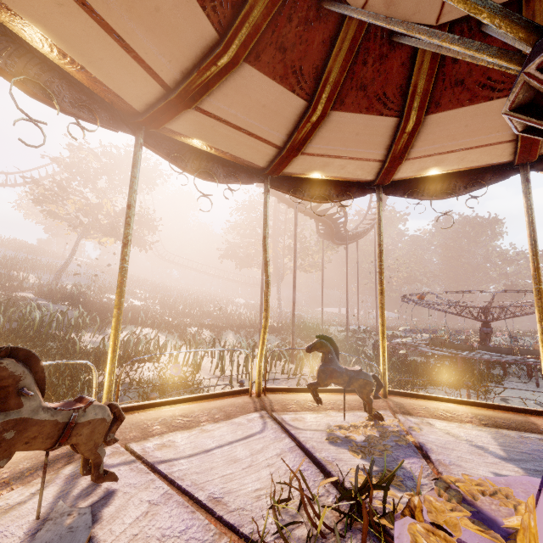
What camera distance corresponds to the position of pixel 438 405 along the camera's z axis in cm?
381

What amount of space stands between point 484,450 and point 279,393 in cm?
247

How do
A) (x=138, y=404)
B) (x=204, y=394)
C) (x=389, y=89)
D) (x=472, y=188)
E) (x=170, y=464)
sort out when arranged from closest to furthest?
(x=170, y=464), (x=389, y=89), (x=138, y=404), (x=204, y=394), (x=472, y=188)

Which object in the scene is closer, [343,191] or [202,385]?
[343,191]

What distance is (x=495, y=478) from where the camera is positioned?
4.29 ft

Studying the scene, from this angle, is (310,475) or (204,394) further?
(204,394)

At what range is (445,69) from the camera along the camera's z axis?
2.69 meters

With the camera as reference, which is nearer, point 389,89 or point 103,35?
point 103,35

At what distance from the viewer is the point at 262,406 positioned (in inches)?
145

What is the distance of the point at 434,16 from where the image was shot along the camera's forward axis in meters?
2.39

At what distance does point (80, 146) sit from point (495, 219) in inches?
3170

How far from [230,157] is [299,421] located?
3.74 meters

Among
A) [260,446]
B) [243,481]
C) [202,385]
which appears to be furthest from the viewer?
[202,385]

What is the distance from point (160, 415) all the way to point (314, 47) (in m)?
4.12

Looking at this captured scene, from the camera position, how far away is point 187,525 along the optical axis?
1.63 m

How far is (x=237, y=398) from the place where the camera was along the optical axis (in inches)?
151

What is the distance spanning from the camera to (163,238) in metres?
59.8

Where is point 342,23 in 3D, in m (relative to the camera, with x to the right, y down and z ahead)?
(0.63, -2.22, 2.43)

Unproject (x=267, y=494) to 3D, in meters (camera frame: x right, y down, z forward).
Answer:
(-0.03, 1.62, 1.98)

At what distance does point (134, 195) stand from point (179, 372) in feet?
19.5

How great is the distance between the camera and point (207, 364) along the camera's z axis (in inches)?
435

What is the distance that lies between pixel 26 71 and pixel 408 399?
5.92 m

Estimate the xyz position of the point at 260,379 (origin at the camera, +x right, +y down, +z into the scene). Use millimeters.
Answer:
(-166, 1567, 3932)
